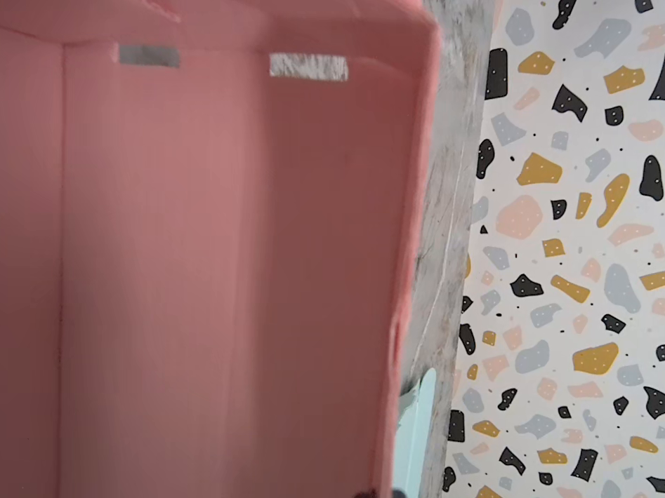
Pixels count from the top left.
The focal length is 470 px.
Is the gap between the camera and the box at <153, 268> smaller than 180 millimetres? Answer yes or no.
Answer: Yes
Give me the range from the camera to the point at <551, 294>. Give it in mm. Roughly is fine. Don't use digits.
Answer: Six hundred seventeen millimetres
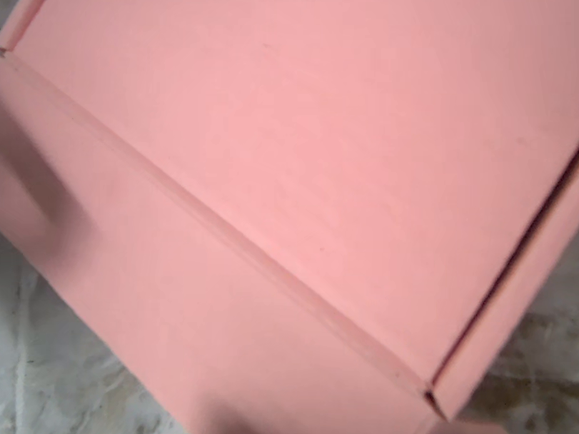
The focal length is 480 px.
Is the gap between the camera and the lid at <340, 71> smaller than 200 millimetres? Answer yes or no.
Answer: Yes
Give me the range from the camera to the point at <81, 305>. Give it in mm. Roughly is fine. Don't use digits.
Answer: One hundred twenty-six millimetres
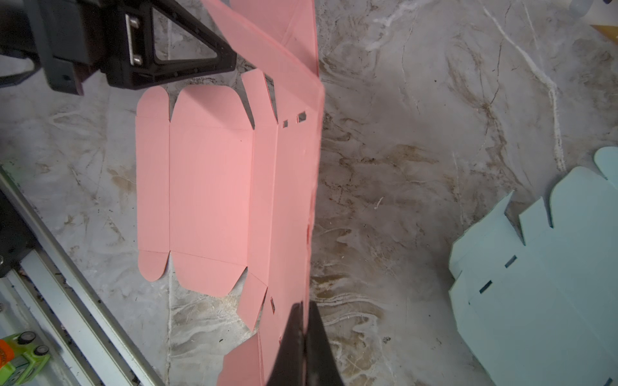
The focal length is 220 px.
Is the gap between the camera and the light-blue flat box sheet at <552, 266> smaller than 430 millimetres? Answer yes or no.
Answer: Yes
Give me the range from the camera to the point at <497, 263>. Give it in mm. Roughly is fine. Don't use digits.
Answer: Two hundred fifty-two millimetres
